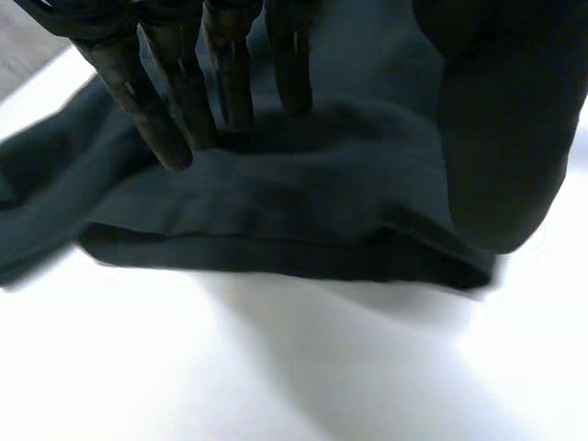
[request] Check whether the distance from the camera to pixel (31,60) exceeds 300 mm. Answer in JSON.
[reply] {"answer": true}
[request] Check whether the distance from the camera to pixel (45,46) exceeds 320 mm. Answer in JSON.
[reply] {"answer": true}
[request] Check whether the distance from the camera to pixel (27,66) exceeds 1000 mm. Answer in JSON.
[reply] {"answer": false}
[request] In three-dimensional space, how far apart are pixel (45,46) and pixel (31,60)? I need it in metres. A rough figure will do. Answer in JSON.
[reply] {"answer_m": 0.04}
